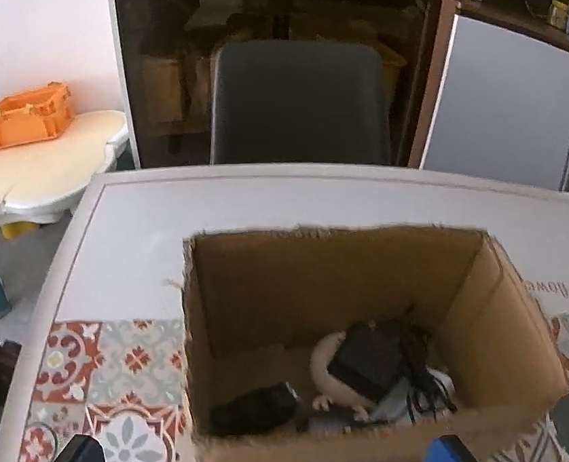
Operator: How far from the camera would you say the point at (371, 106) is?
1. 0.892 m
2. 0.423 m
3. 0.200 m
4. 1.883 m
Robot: 1
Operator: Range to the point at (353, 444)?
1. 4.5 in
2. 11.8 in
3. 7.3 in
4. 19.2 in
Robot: 3
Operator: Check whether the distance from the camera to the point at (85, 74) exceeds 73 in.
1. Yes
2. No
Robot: 2
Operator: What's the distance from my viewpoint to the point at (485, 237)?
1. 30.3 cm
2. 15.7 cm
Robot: 1
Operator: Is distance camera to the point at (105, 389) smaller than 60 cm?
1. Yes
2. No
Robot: 1
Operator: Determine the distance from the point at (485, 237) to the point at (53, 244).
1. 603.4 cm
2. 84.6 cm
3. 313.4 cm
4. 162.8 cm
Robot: 4
